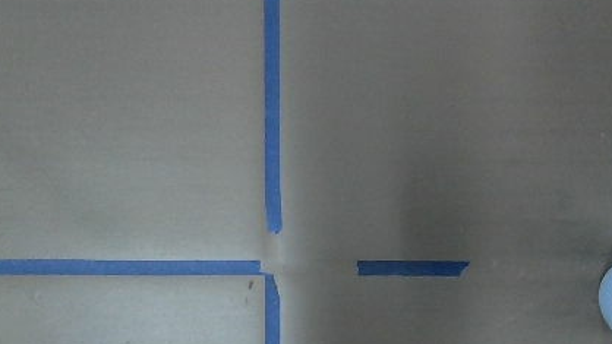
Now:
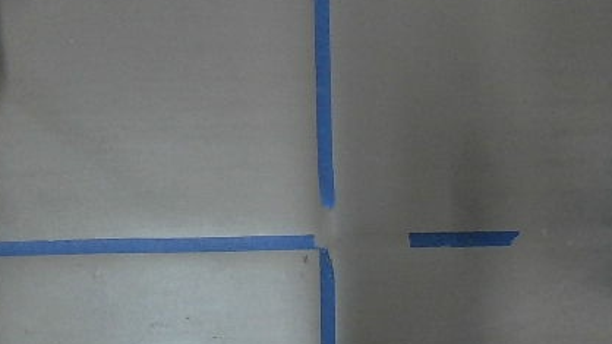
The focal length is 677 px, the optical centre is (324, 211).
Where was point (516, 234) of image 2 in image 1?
[466, 265]
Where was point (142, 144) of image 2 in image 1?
[86, 163]
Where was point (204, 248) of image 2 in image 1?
[147, 271]
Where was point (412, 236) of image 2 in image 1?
[360, 264]
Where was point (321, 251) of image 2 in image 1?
[267, 276]
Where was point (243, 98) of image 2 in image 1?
[191, 119]
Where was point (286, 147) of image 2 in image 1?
[233, 170]
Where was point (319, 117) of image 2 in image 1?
[268, 141]
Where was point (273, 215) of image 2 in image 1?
[218, 240]
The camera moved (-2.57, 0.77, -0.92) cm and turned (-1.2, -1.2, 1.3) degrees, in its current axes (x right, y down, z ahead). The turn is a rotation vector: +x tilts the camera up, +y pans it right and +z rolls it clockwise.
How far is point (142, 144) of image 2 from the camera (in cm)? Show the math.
In image 1: (86, 163)
Lens distortion: small
With the camera's turn undone = (86, 163) rotated by (1.2, 1.2, -1.3) degrees = (100, 154)
Parallax in x = 100 − 142 = -42 px
Pixels from centre = 100 − 324 = -224 px
Depth = (focal length × move right − pixels from centre × move ahead) / parallax = (677 × (-2.57) − (-224) × (-0.92)) / (-42) = (-1739.89 − 206.08) / (-42) = -1945.97 / (-42) = 46.3 cm
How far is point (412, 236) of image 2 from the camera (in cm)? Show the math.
In image 1: (360, 264)
Lens distortion: small
With the camera's turn undone = (360, 264) rotated by (1.2, 1.2, -1.3) degrees = (375, 249)
Parallax in x = 375 − 412 = -37 px
Pixels from centre = 375 − 324 = 51 px
Depth = (focal length × move right − pixels from centre × move ahead) / parallax = (677 × (-2.57) − 51 × (-0.92)) / (-37) = (-1739.89 − (-46.92)) / (-37) = -1692.97 / (-37) = 45.8 cm
